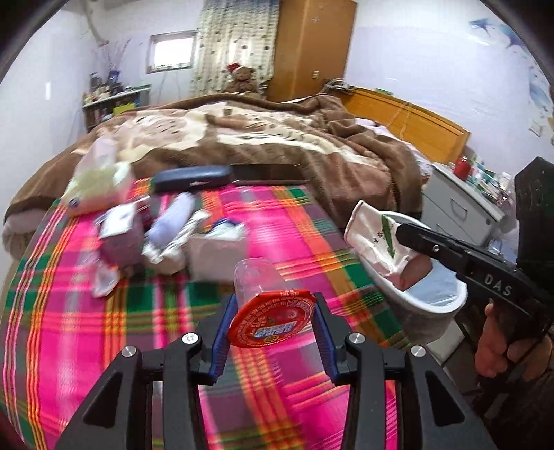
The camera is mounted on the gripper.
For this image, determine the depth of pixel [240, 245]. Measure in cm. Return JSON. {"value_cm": 20}
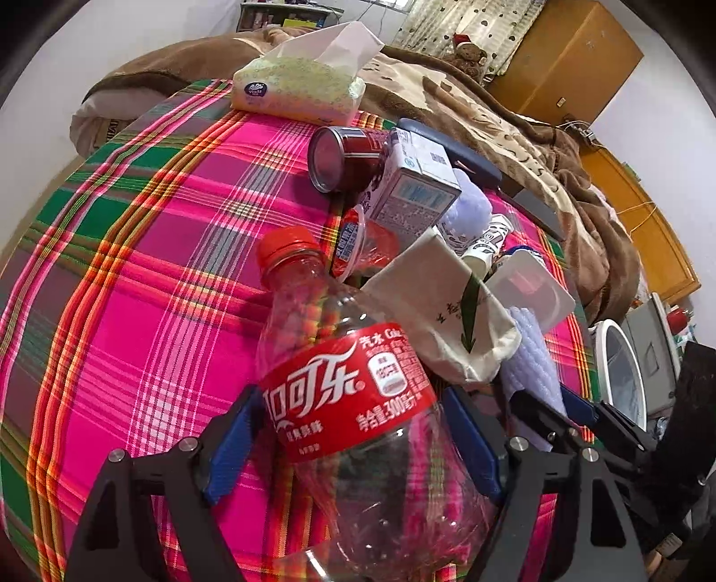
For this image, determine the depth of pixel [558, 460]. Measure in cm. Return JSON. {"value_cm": 6}
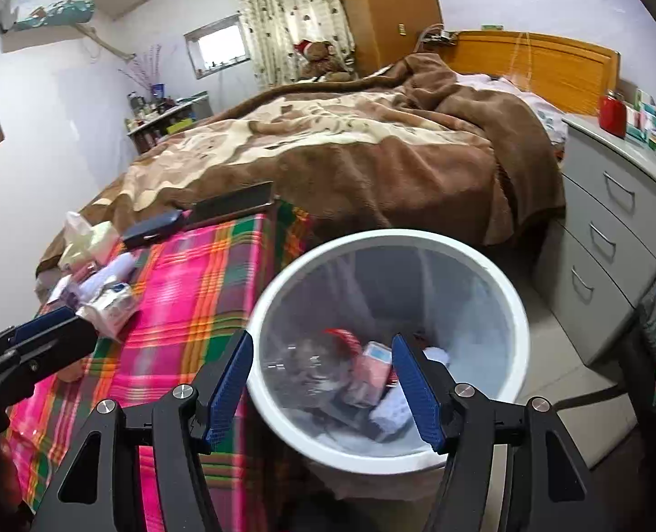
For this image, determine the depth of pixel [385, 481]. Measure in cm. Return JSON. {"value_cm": 17}
